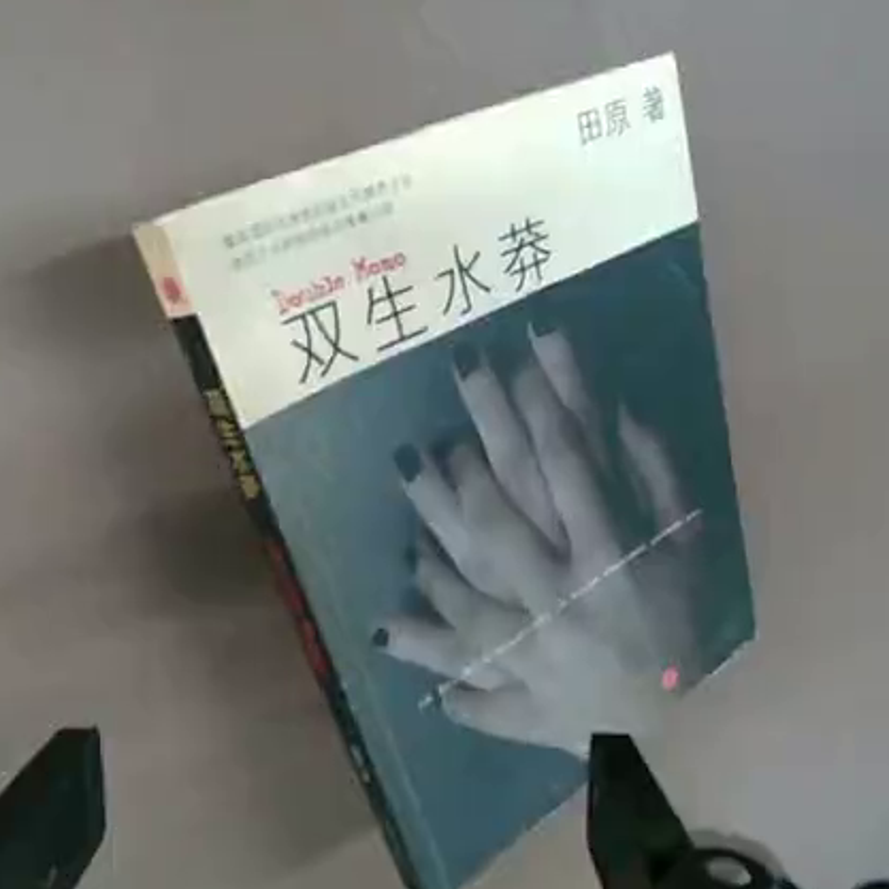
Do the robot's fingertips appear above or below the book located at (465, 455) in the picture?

below

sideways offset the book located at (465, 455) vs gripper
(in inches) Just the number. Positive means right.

1.1

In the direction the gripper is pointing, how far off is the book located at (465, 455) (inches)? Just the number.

3.2

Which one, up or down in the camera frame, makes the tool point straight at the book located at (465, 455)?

up

